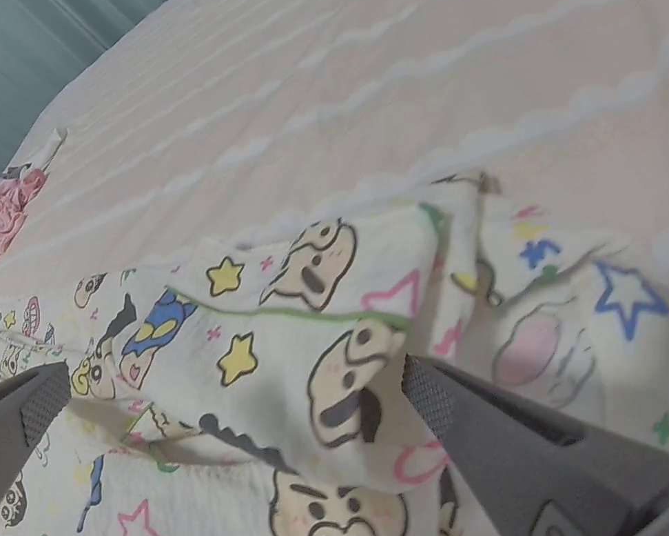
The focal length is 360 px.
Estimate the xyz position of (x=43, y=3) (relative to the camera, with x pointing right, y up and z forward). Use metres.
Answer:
(-1.226, 1.138, 0.917)

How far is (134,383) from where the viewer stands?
0.504 ft

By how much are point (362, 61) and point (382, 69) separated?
2.1cm

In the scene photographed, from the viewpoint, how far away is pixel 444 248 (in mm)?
122

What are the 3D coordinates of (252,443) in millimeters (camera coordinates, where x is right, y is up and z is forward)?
(-24, -59, 114)

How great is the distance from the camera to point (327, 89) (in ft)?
0.764

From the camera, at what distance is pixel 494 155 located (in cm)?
16.1

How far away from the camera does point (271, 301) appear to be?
0.447 ft

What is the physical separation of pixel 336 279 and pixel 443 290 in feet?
0.113

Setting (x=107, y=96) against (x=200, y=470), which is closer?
(x=200, y=470)

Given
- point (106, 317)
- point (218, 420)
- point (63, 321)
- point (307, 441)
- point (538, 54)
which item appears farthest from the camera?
point (63, 321)

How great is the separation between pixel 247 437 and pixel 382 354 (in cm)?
5.6

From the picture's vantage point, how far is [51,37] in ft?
3.473

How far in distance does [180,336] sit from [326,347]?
0.276ft

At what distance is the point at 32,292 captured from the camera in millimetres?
318

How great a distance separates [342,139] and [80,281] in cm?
25.2

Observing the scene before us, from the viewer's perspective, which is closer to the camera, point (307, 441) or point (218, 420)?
point (307, 441)

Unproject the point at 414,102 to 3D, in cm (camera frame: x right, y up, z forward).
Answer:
(5.0, 9.2, 19.6)

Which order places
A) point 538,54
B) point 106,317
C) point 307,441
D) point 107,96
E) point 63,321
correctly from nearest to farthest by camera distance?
point 307,441 → point 538,54 → point 106,317 → point 63,321 → point 107,96

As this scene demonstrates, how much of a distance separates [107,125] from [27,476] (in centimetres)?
51.3

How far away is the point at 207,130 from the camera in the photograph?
0.290m

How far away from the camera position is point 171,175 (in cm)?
28.0

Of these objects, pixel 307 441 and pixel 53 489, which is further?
pixel 53 489
